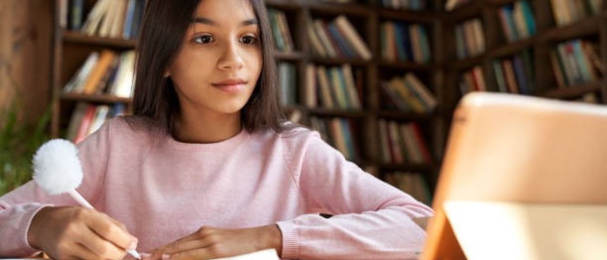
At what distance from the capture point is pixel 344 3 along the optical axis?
4.19 metres

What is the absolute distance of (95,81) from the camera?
3.57 meters

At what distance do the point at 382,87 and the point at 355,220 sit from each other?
3.47m

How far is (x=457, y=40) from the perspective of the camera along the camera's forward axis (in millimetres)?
4359

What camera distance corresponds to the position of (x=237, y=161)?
4.12 feet

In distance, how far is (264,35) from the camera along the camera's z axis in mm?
1195

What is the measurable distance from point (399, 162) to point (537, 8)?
1.21 m

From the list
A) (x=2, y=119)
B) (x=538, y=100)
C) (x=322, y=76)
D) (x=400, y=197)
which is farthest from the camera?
(x=322, y=76)

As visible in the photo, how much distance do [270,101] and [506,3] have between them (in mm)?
3001

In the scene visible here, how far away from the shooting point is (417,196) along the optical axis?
4.29 metres

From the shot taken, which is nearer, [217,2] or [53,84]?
[217,2]

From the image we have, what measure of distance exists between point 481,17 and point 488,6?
25 centimetres

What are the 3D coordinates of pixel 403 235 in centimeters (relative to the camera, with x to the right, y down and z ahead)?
(12, 13, 86)

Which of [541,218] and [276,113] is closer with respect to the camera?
[541,218]

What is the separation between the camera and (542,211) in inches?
22.8

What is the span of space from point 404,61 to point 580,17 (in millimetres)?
1222

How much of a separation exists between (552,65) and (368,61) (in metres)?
1.08

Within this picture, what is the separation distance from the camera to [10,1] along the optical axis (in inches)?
140

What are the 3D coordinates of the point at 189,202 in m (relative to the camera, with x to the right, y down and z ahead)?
(-0.19, 0.12, 1.20)

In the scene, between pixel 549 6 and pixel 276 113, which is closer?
pixel 276 113

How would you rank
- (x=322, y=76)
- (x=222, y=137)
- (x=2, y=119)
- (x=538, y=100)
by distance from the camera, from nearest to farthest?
(x=538, y=100), (x=222, y=137), (x=2, y=119), (x=322, y=76)

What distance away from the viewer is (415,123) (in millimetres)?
4410

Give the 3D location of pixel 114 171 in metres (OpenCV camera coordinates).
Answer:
(-0.33, 0.07, 1.24)
